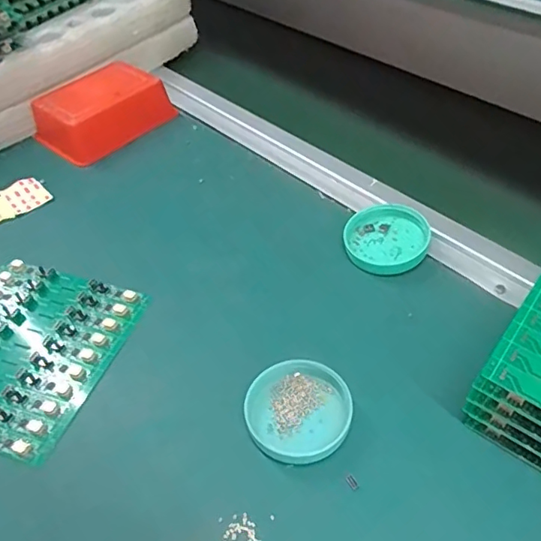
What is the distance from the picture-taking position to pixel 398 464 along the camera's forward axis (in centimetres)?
30.1

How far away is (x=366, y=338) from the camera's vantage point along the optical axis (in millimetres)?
364

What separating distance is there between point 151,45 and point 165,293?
0.371 metres

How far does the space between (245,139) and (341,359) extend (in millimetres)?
291

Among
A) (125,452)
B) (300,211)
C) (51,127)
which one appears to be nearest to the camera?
(125,452)

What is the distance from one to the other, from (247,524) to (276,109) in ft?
1.577

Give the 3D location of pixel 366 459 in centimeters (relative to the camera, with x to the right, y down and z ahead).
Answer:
(5.7, 11.1, 30.6)

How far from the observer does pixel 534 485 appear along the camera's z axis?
0.284 meters

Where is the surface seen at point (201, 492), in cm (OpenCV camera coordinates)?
(-3.9, 12.7, 30.0)

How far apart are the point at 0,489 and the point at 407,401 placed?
0.814 ft

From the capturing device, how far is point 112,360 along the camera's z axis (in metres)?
0.372

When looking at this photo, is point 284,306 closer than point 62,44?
Yes

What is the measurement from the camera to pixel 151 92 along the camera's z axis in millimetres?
565

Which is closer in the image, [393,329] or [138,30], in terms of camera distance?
[393,329]

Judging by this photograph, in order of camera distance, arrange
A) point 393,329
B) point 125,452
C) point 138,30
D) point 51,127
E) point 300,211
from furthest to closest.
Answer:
point 138,30
point 51,127
point 300,211
point 393,329
point 125,452

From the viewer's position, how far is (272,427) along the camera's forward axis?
1.060ft

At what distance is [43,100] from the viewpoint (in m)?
0.565

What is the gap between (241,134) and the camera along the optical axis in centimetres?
55.7

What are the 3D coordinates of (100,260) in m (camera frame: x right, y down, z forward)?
(-0.145, -0.008, 0.462)

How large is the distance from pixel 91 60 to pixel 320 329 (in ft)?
1.388

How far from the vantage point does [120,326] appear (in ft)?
1.279

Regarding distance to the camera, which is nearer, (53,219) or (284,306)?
(284,306)

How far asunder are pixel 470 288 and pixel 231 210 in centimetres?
21.4
